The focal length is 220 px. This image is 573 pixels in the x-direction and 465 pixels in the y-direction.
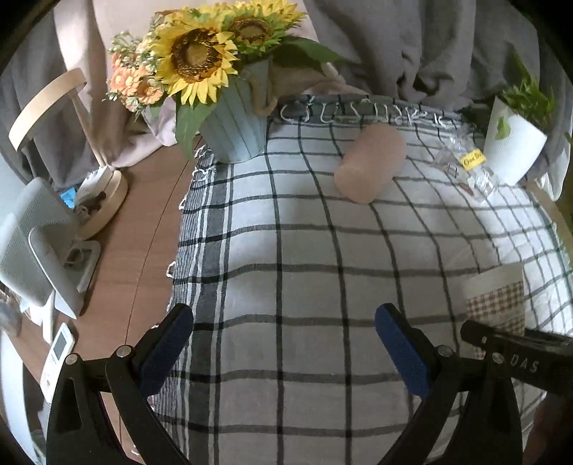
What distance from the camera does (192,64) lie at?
153mm

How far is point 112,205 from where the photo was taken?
0.323 meters

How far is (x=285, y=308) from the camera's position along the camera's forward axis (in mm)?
205

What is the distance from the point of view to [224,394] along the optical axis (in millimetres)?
163

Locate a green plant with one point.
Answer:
[514,143]

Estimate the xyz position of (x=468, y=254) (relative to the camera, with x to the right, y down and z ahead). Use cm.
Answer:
(23.3, 1.5, 20.5)

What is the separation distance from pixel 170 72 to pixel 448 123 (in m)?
0.561

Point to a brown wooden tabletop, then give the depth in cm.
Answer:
(143, 222), 31.0 cm

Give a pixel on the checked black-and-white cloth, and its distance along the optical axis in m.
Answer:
(304, 250), 0.237 m

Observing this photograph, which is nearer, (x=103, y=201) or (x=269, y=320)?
(x=269, y=320)

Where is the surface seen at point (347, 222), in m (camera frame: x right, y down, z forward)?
(0.075, -0.024, 0.252)

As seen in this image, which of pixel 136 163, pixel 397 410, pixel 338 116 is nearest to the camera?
pixel 397 410

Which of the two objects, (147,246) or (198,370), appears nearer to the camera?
(198,370)

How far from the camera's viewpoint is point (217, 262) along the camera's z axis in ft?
0.794

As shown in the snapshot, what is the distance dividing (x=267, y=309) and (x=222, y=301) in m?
0.049

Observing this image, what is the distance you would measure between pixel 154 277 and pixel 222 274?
4.06 inches

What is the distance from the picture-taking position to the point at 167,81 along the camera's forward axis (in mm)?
153

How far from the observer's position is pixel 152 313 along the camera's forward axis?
0.220 meters

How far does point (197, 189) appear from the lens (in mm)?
323

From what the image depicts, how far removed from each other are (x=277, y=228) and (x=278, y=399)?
184mm
